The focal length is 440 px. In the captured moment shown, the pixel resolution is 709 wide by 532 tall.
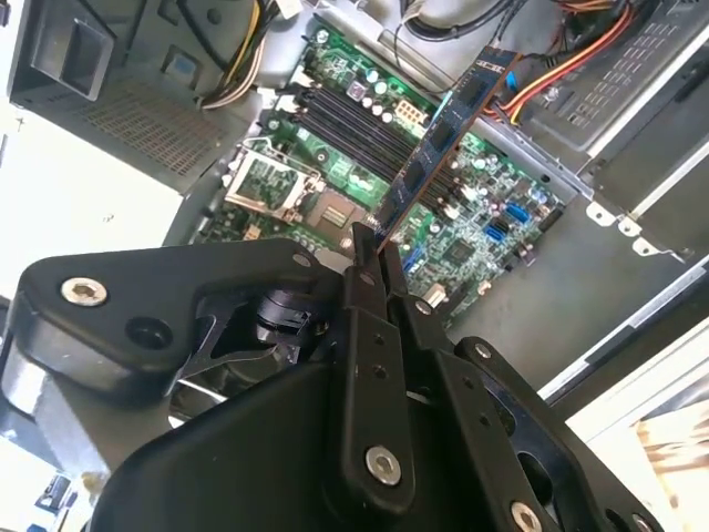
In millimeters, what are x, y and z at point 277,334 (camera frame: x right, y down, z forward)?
(-19, 17, 107)

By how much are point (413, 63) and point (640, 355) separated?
24.6cm

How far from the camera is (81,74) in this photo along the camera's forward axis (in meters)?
0.189

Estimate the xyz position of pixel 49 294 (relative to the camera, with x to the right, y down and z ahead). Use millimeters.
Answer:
(-47, 4, 67)

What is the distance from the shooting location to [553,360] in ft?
0.992

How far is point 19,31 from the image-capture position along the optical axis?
0.564ft

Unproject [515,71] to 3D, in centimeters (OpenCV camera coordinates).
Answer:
(10.0, -12.0, 26.9)

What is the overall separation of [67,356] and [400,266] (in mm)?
98

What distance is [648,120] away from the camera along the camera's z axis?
33.8 cm

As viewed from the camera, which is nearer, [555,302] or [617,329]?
[617,329]

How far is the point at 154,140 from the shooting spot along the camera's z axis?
242 millimetres

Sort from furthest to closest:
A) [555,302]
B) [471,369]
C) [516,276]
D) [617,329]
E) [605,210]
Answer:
[516,276]
[555,302]
[617,329]
[605,210]
[471,369]

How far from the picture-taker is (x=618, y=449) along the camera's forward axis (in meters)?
0.872

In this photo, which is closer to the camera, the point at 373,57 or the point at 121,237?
the point at 121,237

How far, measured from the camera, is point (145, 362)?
0.065 meters

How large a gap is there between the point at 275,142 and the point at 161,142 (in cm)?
11.3

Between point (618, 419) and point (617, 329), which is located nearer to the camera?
point (617, 329)

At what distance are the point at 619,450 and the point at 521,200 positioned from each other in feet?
2.531

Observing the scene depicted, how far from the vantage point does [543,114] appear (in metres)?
0.276

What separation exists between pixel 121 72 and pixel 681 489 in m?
1.108

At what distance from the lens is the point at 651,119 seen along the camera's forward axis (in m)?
0.337

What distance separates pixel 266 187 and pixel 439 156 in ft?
0.808

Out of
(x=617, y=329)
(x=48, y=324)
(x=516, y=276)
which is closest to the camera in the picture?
(x=48, y=324)
